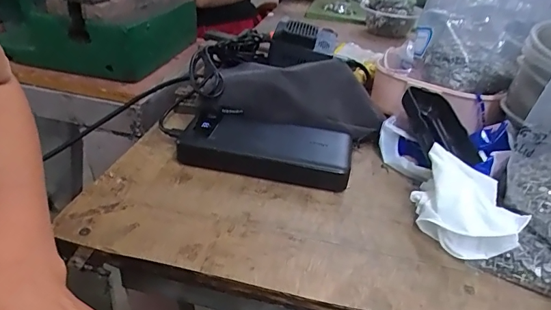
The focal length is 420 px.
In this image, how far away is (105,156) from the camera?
638 millimetres

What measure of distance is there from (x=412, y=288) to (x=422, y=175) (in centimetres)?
12.8

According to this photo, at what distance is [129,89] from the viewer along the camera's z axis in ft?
1.957

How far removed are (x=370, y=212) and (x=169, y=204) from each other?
0.532 feet

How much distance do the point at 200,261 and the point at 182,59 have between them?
0.517m

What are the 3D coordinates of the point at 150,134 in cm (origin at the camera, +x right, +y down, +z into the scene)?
(-12.6, -2.1, 42.2)

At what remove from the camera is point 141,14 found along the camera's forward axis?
0.657 m

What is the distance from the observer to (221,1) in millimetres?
1238

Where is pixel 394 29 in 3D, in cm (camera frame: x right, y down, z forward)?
(22.3, -23.5, 78.5)

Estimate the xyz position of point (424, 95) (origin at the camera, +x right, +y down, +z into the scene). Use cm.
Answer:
(15.6, -6.2, 44.2)

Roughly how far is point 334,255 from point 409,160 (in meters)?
0.145

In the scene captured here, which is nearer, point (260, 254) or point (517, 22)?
point (260, 254)

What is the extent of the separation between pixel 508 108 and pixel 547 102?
9.0 cm

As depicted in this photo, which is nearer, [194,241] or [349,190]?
[194,241]

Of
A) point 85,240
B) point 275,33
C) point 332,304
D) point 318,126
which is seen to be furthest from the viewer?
point 275,33

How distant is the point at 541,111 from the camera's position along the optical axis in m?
0.322

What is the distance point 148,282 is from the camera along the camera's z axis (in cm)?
32.0

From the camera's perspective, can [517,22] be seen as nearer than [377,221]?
No

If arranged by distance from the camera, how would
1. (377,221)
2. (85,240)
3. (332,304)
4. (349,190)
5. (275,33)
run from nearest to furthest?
1. (332,304)
2. (85,240)
3. (377,221)
4. (349,190)
5. (275,33)

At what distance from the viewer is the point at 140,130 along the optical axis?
1.992 feet

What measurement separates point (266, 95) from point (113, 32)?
28.3 cm

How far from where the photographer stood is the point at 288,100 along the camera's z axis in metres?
0.429

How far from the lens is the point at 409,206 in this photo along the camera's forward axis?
0.357m
